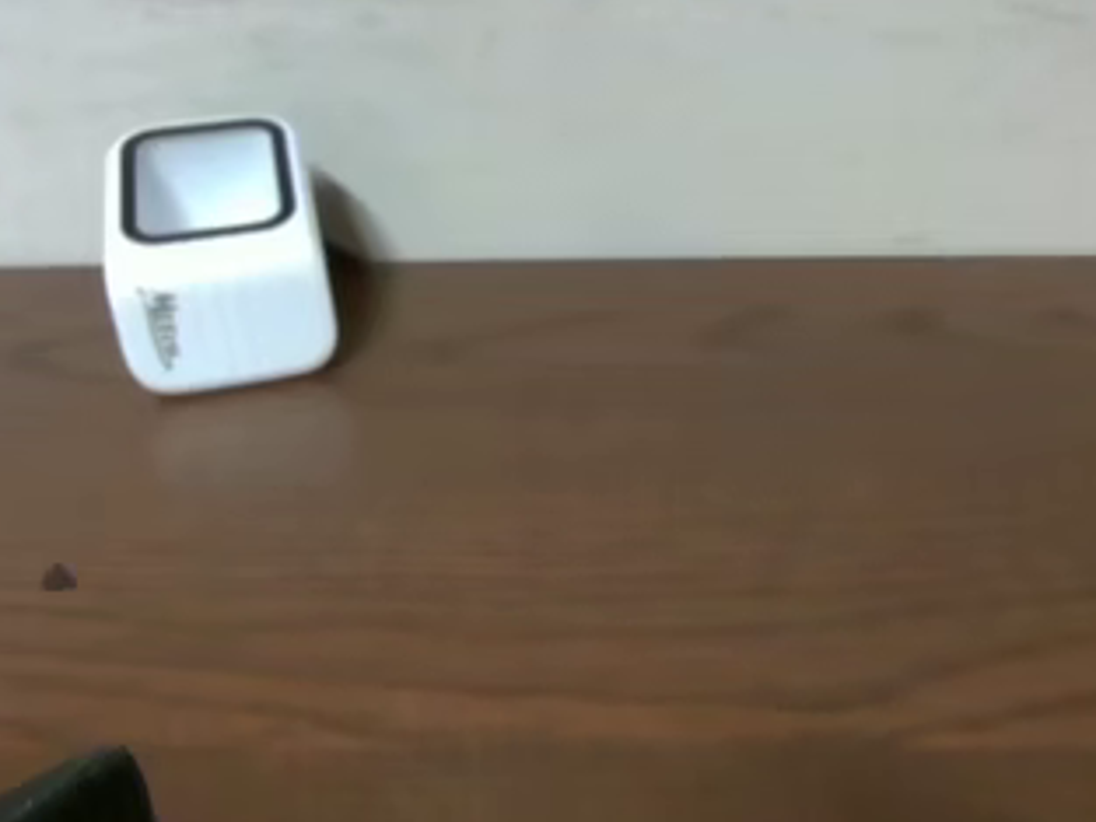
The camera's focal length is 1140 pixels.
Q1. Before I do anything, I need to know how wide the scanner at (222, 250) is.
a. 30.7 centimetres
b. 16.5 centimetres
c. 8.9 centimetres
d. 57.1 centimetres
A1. c

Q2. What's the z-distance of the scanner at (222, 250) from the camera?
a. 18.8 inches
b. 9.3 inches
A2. a

